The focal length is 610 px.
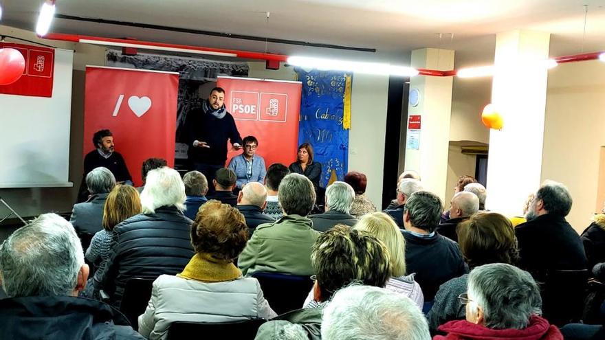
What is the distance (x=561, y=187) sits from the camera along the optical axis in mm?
4148

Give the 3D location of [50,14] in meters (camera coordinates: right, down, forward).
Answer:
(-2.20, -1.36, 5.34)

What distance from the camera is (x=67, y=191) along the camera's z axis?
912 cm

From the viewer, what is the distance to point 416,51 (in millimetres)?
9094

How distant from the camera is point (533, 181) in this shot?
7.52 metres

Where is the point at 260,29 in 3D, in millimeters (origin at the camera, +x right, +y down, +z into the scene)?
(-560, -1866, 8086)

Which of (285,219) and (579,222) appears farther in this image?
(579,222)

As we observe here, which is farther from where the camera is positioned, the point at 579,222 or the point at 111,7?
the point at 579,222

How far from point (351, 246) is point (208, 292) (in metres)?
0.67

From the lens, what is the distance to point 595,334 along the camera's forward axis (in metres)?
2.19

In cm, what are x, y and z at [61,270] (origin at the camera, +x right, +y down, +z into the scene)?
(-69, 29, 174)

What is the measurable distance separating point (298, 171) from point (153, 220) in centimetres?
476

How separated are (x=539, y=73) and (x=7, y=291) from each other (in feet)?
22.7

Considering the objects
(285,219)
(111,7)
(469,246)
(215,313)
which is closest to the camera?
(215,313)

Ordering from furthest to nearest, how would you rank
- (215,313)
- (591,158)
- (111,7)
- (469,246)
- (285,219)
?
(591,158) > (111,7) > (285,219) > (469,246) > (215,313)

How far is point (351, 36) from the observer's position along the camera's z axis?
839 centimetres

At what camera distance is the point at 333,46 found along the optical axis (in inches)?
365

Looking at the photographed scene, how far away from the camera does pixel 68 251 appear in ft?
5.82

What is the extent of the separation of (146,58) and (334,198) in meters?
5.74

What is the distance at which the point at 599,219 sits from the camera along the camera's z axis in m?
4.41

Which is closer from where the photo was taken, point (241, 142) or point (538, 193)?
point (538, 193)

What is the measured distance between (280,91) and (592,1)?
4.47 meters

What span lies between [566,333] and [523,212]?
3096 millimetres
